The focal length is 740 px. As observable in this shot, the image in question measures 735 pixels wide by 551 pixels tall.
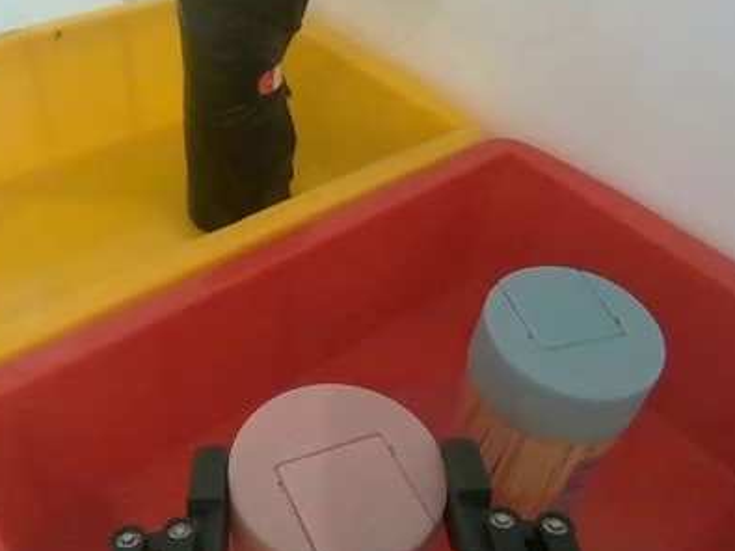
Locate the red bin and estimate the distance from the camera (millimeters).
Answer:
[40,421], 202 millimeters

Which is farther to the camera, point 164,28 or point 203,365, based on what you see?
point 164,28

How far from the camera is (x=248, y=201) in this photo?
0.327m

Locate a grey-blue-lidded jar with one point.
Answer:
(566, 350)

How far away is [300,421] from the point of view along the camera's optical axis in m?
0.163

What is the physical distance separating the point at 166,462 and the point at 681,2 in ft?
0.743

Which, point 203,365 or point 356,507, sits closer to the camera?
point 356,507

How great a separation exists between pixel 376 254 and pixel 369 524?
5.56 inches

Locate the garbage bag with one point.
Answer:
(246, 30)

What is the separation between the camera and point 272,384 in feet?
0.895

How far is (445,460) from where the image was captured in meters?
0.161

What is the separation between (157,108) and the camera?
39.2cm

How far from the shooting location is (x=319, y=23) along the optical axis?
0.375m

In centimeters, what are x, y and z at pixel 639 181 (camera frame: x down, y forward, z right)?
(-3.4, 28.0, 9.9)

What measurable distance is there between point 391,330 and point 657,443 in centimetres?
11.0

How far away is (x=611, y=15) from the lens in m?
0.264

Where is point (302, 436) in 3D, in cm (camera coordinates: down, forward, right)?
(3.6, 16.0, -1.5)

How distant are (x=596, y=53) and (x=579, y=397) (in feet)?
0.490

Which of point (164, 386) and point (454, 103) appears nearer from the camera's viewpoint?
point (164, 386)

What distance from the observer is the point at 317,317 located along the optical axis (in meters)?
0.271

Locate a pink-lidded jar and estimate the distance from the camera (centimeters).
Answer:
(328,449), 15.9 centimeters
